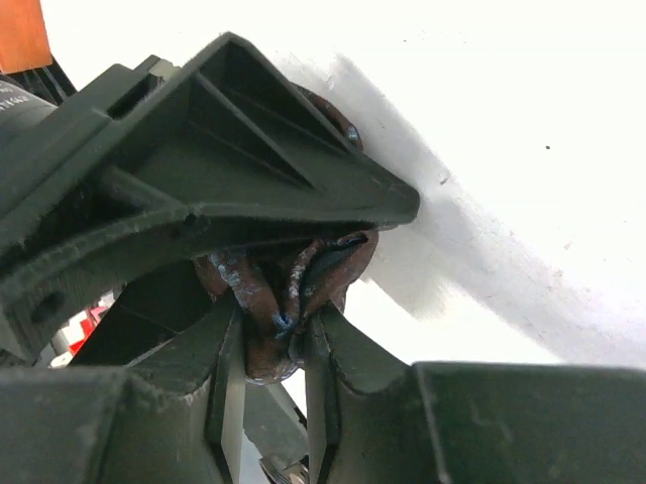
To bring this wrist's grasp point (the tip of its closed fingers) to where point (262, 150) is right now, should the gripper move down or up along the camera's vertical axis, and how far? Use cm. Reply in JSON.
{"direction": "up", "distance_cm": 4.3}

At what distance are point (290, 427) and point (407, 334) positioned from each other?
7.76 inches

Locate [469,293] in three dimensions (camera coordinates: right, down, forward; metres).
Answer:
(0.049, 0.017, 0.151)

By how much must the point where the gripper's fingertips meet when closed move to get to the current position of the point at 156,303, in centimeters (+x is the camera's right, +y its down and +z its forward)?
(-4.3, 0.4, 0.3)

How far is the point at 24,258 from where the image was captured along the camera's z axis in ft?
0.246

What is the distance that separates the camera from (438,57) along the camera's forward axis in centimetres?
12.4

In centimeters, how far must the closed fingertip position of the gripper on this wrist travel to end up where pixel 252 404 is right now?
27.1

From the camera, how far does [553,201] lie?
0.118 meters

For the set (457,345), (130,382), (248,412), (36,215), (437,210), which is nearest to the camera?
(130,382)

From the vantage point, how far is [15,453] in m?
0.028

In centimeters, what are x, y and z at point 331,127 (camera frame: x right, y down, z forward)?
(0.2, -3.6, 13.8)

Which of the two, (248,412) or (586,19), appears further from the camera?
(248,412)

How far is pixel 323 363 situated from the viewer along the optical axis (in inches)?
3.64

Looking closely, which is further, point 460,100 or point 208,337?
point 460,100

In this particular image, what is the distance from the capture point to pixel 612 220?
0.110 metres

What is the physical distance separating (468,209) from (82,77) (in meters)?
0.369

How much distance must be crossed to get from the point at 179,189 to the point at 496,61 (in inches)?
3.37

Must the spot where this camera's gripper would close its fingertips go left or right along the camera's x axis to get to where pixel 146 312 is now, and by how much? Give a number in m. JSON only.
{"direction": "left", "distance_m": 0.045}

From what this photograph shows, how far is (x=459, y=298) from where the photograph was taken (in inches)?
6.14

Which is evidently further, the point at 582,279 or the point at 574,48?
the point at 582,279

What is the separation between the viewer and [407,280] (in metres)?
0.172

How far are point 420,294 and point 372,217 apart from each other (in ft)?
0.175

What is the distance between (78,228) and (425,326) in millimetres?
131

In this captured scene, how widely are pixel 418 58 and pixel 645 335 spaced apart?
0.307 feet

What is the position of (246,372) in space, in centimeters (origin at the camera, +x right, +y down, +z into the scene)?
(-2.2, 3.7, 12.4)

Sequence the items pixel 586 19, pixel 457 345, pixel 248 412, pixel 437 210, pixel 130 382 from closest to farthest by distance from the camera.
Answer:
pixel 130 382 < pixel 586 19 < pixel 437 210 < pixel 457 345 < pixel 248 412

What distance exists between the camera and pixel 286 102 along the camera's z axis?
5.26 inches
